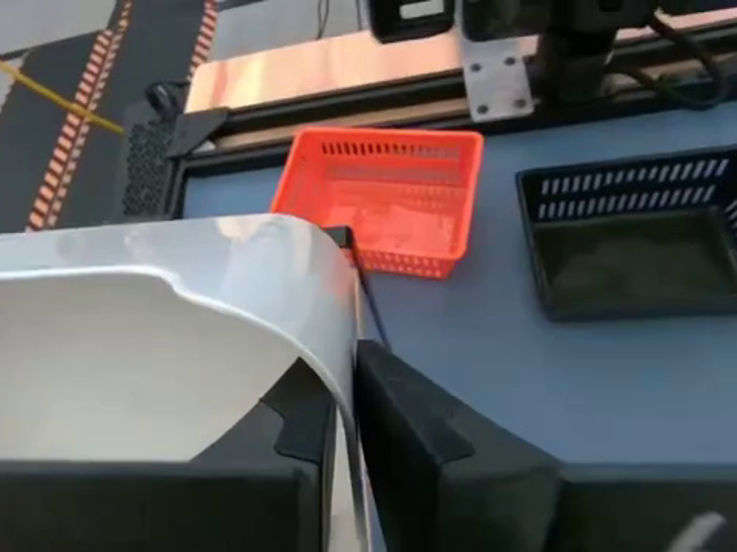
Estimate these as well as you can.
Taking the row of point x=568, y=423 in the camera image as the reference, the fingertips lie above it.
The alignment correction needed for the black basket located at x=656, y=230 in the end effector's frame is 25.4 cm to the right and 3.5 cm down.
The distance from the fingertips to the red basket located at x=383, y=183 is 36.4 cm.
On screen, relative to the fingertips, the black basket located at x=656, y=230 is higher.
